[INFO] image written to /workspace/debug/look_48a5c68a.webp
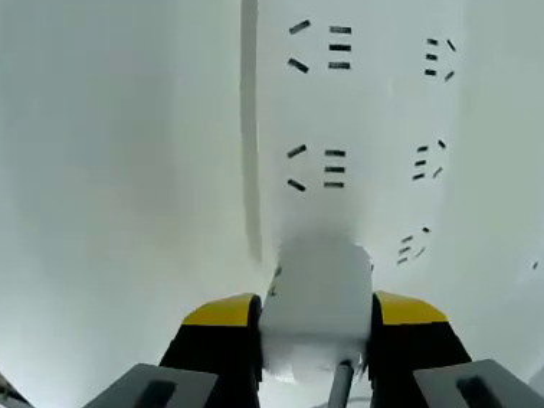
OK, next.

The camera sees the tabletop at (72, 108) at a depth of 0.119 m.
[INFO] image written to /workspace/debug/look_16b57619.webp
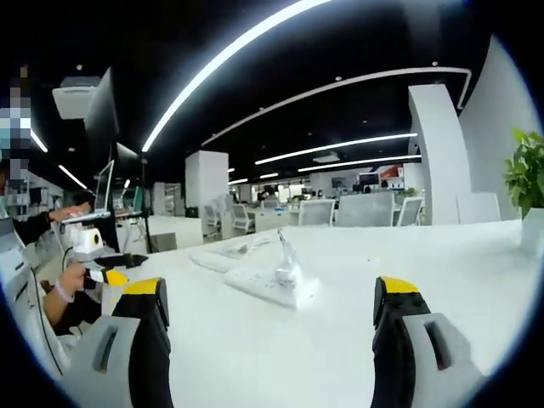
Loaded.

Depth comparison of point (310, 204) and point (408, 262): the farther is point (310, 204).
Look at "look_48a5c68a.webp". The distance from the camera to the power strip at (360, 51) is 0.096 m.
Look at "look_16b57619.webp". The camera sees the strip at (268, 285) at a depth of 0.324 m.
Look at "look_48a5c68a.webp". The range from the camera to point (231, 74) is 0.125 m.
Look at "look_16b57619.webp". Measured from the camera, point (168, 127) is 3.405 m away.
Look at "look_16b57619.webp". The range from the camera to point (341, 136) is 4.323 m.
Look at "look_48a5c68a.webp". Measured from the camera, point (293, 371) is 0.092 m away.
